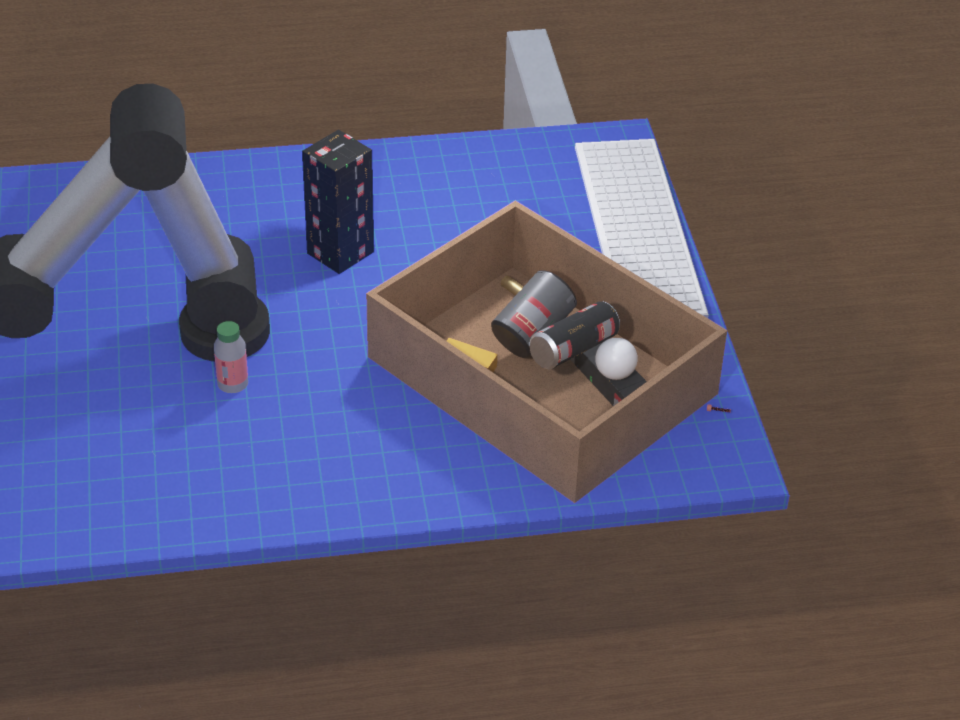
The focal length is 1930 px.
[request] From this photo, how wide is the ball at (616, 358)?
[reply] 0.06 m
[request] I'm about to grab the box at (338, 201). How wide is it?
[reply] 0.10 m
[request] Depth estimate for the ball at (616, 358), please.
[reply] 2.64 m
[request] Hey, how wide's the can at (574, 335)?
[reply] 0.05 m
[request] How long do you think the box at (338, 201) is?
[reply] 0.21 m
